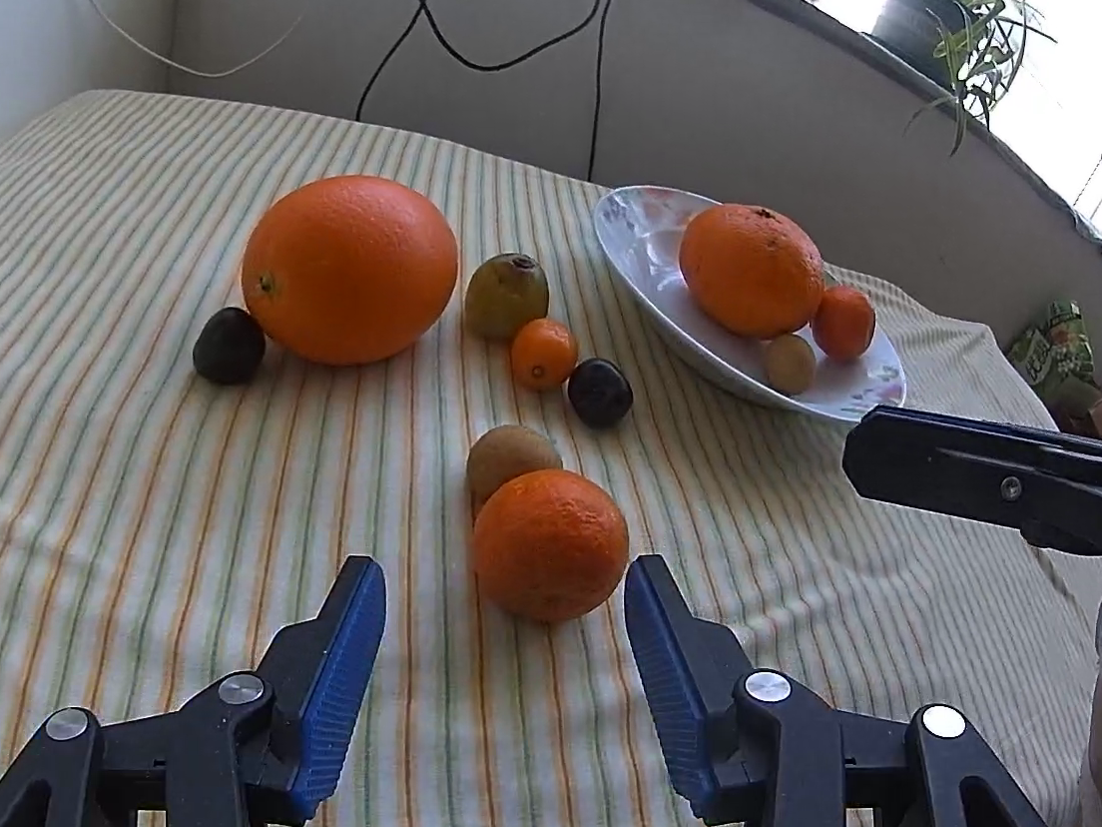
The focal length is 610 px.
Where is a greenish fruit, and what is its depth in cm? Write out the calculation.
Location: (506, 296)
Endpoints: (506, 254), (506, 344)
Span in the image = 344 - 254 = 90 px
True span ≈ 3.4 cm
Distance = focal length · true span / span in the image = 610 · 3.4 / 90 = 23.0 cm
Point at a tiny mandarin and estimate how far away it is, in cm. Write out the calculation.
Location: (543, 354)
Endpoints: (543, 318), (543, 392)
Span in the image = 392 - 318 = 74 px
True span ≈ 2.7 cm
Distance = focal length · true span / span in the image = 610 · 2.7 / 74 = 22.3 cm
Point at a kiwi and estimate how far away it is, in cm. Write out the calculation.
Location: (513, 460)
Endpoints: (467, 481), (546, 437)
Span in the image = √((546 - 467)² + (481 - 437)²) = 90 px
True span ≈ 2.6 cm
Distance = focal length · true span / span in the image = 610 · 2.6 / 90 = 17.6 cm
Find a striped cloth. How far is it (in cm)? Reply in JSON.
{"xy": [22, 498], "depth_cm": 13.0}
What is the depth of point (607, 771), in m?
0.132
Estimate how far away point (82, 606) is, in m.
0.118
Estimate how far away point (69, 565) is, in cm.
12.3
